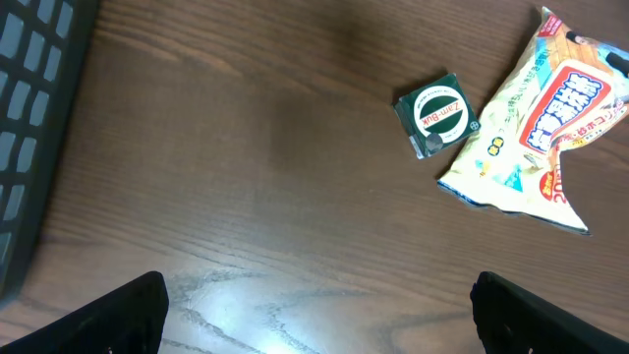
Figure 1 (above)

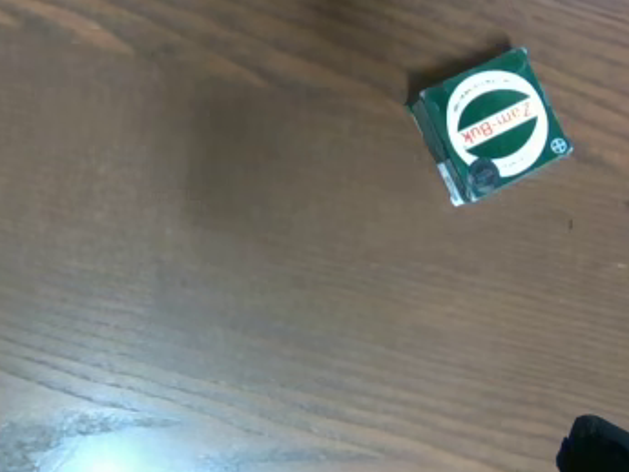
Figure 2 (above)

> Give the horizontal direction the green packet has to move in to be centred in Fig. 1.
Left.
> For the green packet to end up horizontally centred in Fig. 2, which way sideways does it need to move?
Left.
